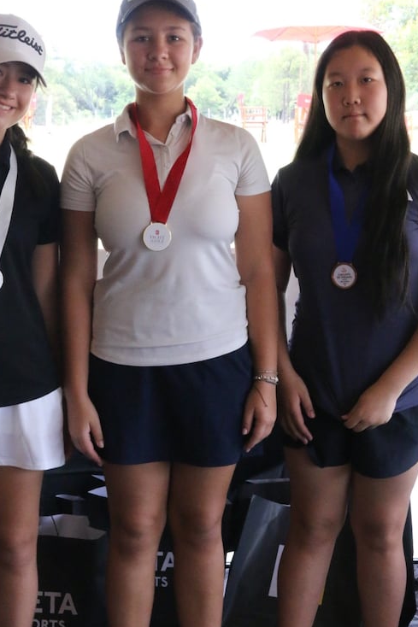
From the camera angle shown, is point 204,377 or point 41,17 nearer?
point 204,377

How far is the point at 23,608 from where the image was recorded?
178 centimetres

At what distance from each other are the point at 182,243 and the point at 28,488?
0.61 m

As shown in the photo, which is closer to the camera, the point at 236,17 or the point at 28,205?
the point at 28,205

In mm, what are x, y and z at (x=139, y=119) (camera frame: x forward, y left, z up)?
(1809, 150, 417)

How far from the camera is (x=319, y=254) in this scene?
188cm

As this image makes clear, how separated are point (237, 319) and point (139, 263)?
25cm

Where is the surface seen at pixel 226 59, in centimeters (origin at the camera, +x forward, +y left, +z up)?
(279, -5, 83)

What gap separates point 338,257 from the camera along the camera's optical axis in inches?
73.5

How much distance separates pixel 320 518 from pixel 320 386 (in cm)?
33

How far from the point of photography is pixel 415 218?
185 centimetres

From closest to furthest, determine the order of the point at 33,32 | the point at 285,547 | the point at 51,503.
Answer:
the point at 33,32 → the point at 285,547 → the point at 51,503

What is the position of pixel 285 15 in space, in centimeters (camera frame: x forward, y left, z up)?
(278, -25, 97)

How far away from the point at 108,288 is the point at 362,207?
0.59m

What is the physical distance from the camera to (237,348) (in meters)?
1.81

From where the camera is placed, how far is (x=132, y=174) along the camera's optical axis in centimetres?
174

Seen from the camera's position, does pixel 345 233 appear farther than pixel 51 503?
No

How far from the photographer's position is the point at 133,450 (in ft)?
5.82

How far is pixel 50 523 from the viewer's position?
7.44 ft

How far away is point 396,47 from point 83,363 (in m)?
1.73

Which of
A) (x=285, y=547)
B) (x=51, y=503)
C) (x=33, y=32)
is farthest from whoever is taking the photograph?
(x=51, y=503)

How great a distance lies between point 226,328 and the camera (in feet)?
5.84

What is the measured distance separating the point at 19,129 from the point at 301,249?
2.21 feet
